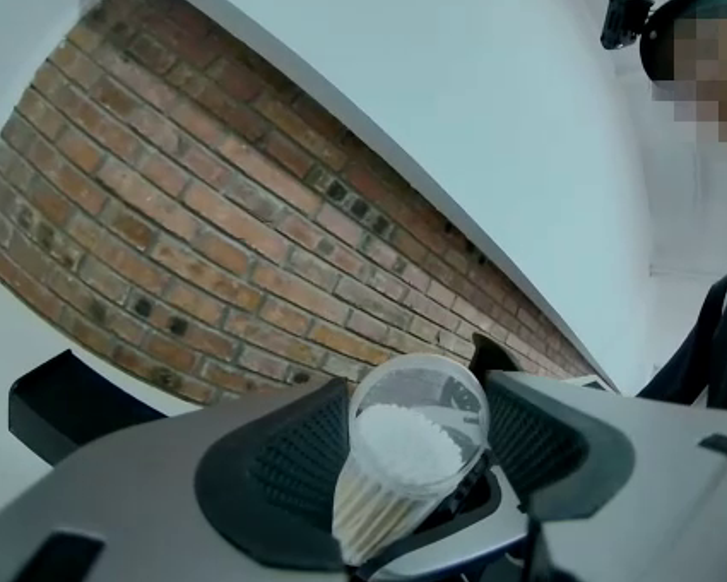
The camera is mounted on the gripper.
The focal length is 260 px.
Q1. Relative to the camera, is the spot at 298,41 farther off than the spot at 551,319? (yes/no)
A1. no

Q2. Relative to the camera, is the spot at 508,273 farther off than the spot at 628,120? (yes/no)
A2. no

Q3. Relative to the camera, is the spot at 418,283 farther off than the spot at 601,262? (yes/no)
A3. no

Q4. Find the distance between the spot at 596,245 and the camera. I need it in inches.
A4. 34.4 inches.

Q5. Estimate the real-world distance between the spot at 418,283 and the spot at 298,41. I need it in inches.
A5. Roughly 23.9 inches.

